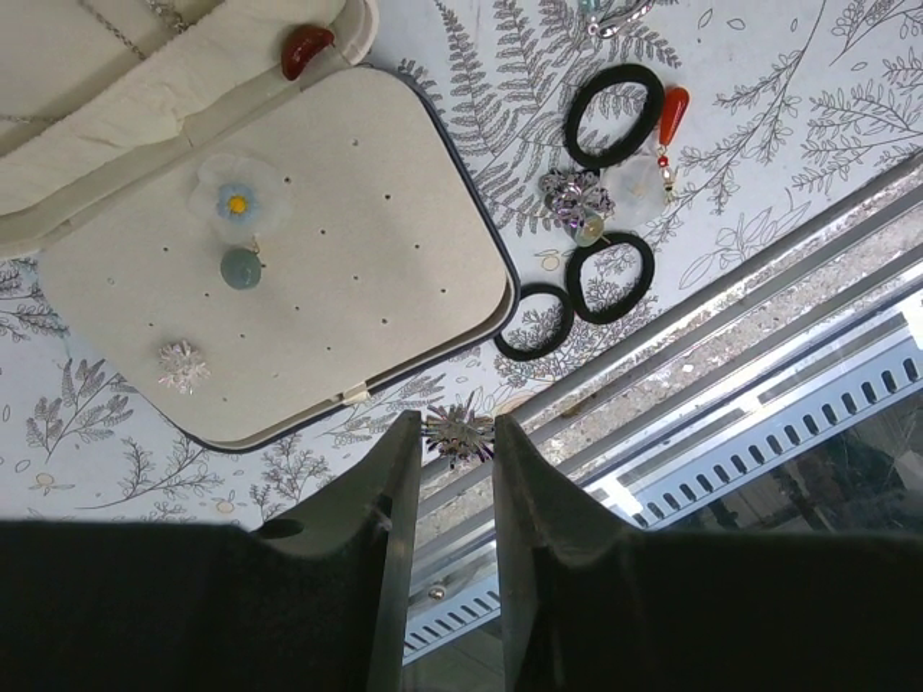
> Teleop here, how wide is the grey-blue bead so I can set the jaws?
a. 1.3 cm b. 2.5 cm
a
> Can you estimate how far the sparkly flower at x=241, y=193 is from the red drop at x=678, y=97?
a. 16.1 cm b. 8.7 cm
a
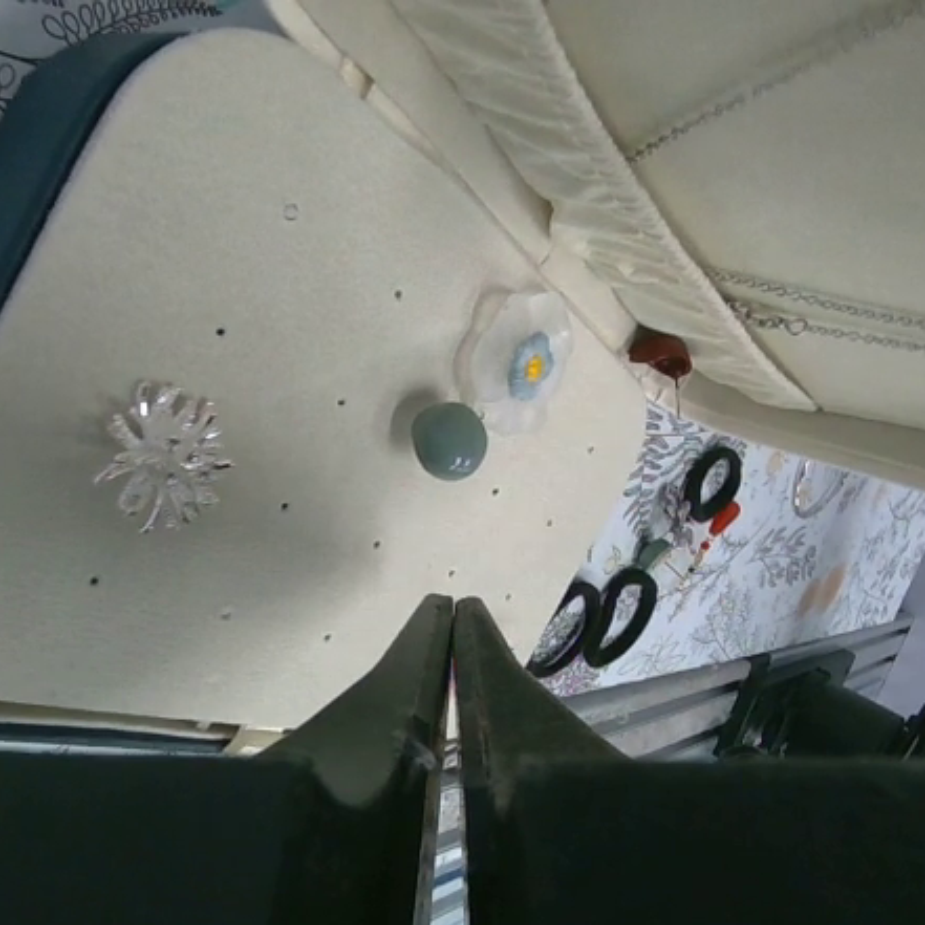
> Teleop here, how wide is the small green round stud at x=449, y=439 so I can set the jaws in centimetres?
1.4 cm.
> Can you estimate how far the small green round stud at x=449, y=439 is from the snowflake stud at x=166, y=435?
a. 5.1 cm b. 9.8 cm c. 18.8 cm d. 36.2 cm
a
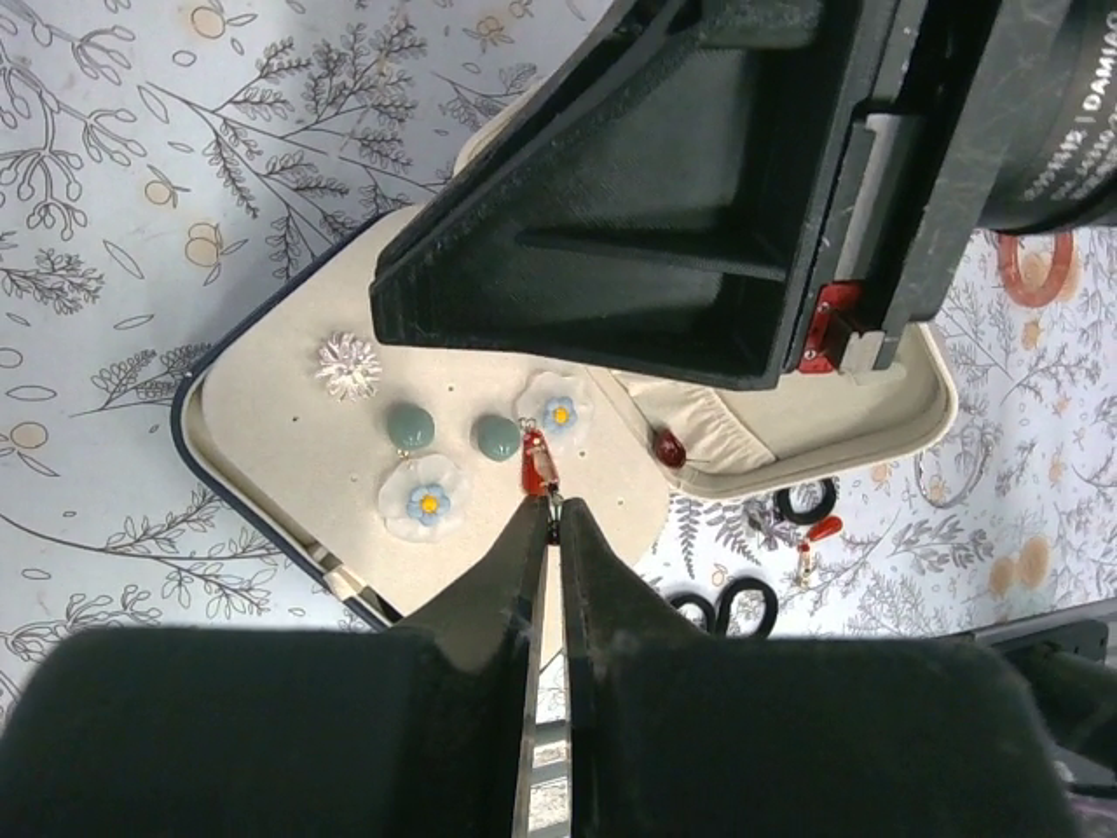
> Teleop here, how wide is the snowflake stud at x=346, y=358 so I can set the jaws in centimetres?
1.7 cm.
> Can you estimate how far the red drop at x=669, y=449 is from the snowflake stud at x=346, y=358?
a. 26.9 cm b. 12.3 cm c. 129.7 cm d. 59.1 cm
b
